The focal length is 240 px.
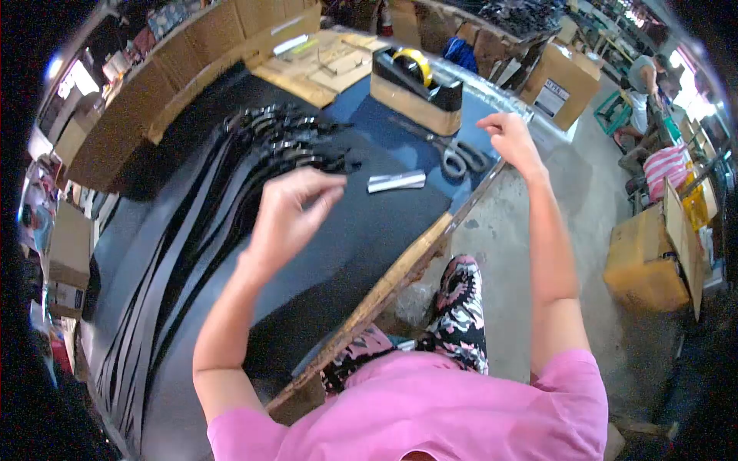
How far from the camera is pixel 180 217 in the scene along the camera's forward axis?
311 mm

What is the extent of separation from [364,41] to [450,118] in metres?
0.424

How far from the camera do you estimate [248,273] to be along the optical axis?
215 mm

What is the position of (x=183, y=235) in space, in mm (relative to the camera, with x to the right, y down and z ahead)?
(-349, 14, 303)

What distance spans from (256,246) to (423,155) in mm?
298

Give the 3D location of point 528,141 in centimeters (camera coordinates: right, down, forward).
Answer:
(20.3, -11.9, 26.6)

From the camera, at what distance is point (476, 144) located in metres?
0.385

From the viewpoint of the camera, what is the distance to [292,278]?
1.044 feet

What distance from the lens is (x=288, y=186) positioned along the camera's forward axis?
21.7 centimetres

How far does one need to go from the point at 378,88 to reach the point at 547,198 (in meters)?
0.366

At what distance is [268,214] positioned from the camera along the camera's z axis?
0.703 ft

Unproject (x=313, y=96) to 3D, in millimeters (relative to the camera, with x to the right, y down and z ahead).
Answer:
(-150, -289, 445)

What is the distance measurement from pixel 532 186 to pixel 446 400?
300mm

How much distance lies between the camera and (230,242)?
329 mm

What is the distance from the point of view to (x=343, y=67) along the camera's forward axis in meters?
0.483

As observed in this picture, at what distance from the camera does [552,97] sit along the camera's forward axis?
2.643 feet
